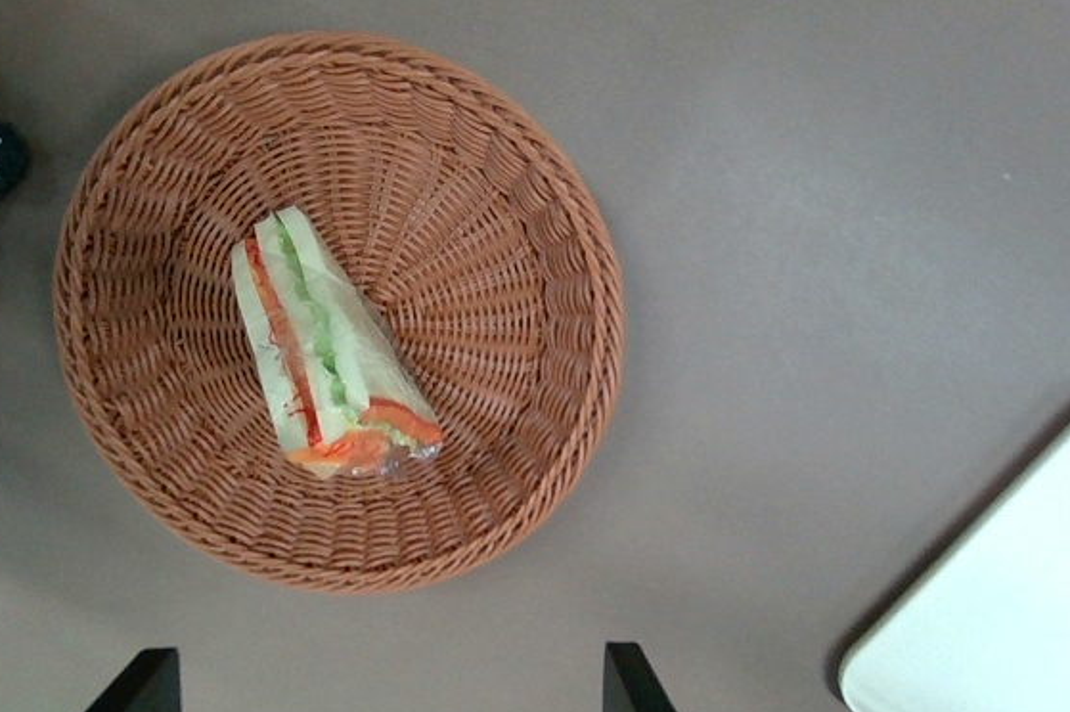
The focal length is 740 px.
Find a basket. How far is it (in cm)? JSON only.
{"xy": [533, 180], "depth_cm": 36.9}
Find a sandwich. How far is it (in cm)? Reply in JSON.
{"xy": [330, 353], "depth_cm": 33.1}
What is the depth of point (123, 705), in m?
0.116
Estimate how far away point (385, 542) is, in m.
0.426
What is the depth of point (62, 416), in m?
0.453
